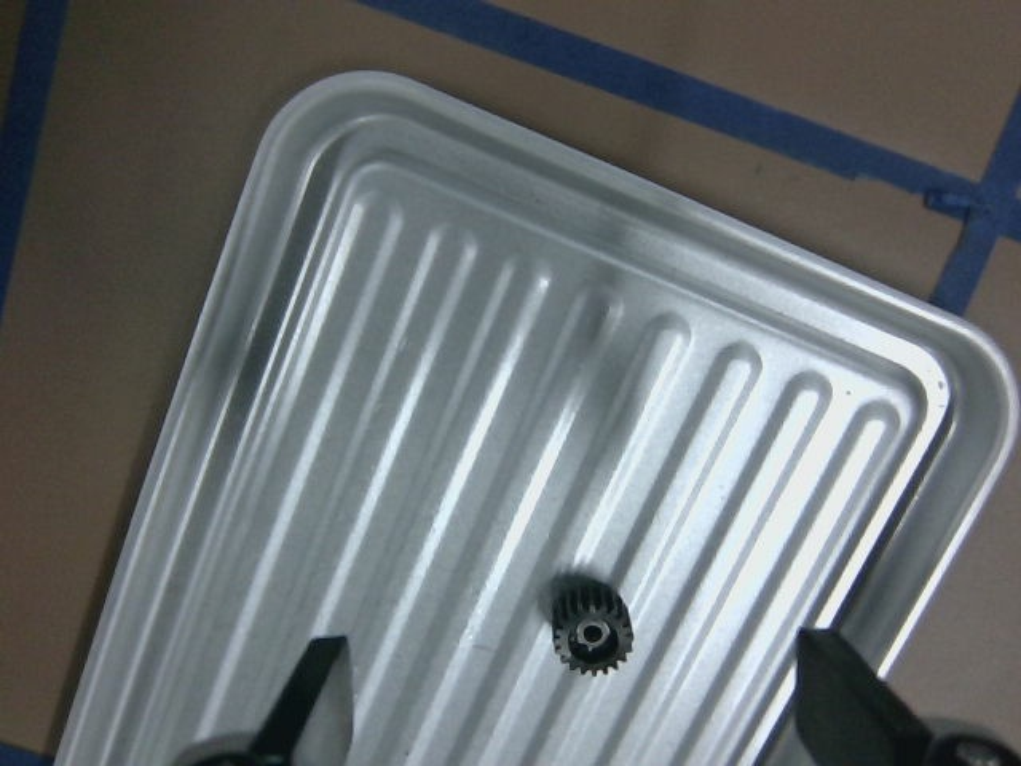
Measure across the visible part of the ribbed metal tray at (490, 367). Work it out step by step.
Physical size ≈ 20.0 cm
Edge pixels: (174, 401), (899, 647)
Size in pixels = sqrt((899 - 174)^2 + (647 - 401)^2) = 766 px
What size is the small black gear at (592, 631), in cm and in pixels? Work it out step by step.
Physical size ≈ 2.3 cm
Edge pixels: (592, 583), (592, 674)
Size in pixels = 674 - 583 = 91 px
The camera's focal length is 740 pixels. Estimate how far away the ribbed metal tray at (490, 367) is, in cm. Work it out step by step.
Depth = focal length * physical size / size in pixels = 740 * 20.0 / 766 = 19.3 cm
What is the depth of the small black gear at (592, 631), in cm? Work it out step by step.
Depth = focal length * physical size / size in pixels = 740 * 2.3 / 91 = 18.7 cm
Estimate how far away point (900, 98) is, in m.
0.179
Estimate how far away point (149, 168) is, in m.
0.185
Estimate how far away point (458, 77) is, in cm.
18.0
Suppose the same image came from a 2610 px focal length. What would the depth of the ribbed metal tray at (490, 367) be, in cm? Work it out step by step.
Depth = focal length * physical size / size in pixels = 2610 * 20.0 / 766 = 68.1 cm
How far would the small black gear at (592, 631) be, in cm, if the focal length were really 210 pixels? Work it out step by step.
Depth = focal length * physical size / size in pixels = 210 * 2.3 / 91 = 5.3 cm
